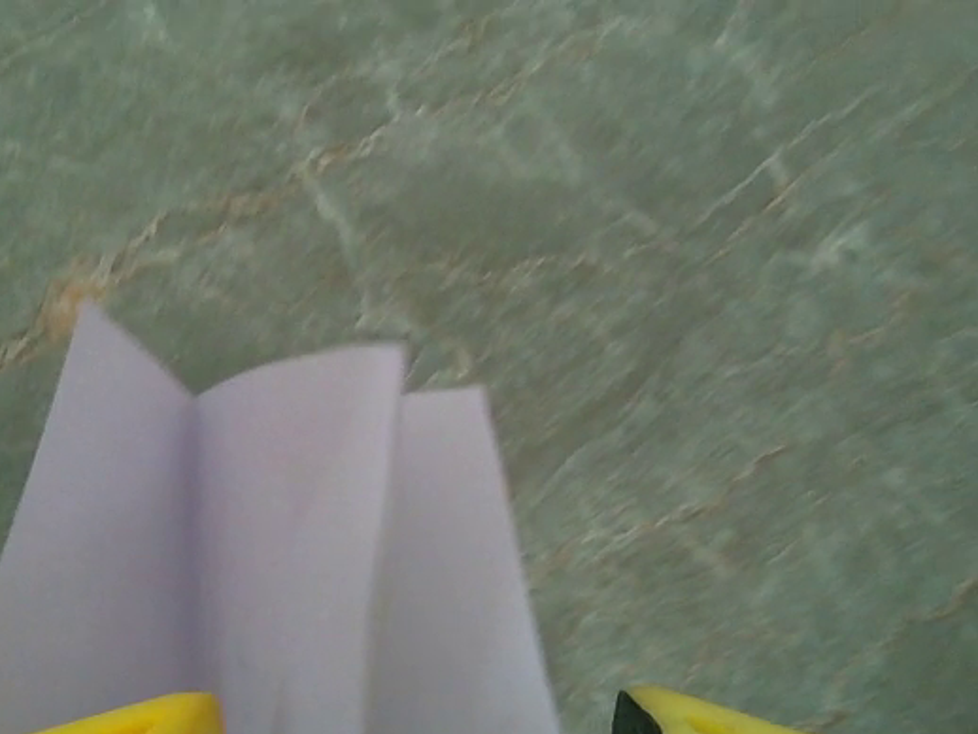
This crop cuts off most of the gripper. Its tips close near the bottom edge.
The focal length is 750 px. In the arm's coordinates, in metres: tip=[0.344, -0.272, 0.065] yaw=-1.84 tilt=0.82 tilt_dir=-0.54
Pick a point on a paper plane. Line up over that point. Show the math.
Paper plane: pixel (304, 623)
Going straight down, the gripper lands at: (335, 723)
Offset right in the picture ≈ -0.006 m
Offset up in the picture ≈ 0.018 m
Picture right, in the arm's axes = (cos(yaw), sin(yaw)) = (cos(-1.84), sin(-1.84)) = (-0.266, -0.964)
Picture up, in the arm's axes = (-sin(yaw), cos(yaw)) = (0.964, -0.266)
Move = offset right × picture right + offset up × picture up = -0.006 × (-0.266, -0.964) + 0.018 × (0.964, -0.266) = (0.019, 0.001) m
Target = tip + move = (0.344, -0.272) + (0.019, 0.001) = (0.363, -0.271) m
Distance to move = √(0.019² + 0.001²) = 0.019 m
Lined up to begin with (within 0.02 m)? 0.019 < 0.02, so yes
